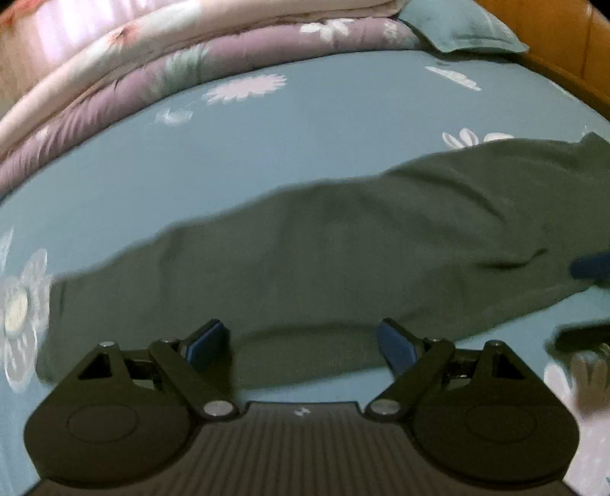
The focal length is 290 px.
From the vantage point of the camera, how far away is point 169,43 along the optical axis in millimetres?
424

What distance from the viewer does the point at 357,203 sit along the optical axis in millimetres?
206

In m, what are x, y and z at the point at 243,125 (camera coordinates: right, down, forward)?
(-0.076, -0.166, 0.327)

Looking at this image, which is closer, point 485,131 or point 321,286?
point 321,286

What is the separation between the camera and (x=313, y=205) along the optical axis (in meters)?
0.206

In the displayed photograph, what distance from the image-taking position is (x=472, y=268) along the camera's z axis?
16.6cm

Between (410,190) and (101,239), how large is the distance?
28.7 cm

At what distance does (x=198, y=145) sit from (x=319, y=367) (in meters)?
0.288

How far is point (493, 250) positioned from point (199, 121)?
0.393 meters

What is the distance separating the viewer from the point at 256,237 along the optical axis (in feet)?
0.628

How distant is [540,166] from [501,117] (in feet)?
0.452

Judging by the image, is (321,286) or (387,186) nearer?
(321,286)

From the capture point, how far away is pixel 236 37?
47.1 centimetres

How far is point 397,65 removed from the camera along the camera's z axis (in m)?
0.461

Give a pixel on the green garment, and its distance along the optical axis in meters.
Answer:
(343, 244), 0.184 meters

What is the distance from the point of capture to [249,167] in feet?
0.860

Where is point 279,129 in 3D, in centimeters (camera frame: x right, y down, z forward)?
(-2.8, -14.8, 30.7)

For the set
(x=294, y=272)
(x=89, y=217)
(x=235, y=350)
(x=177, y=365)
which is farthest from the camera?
(x=89, y=217)
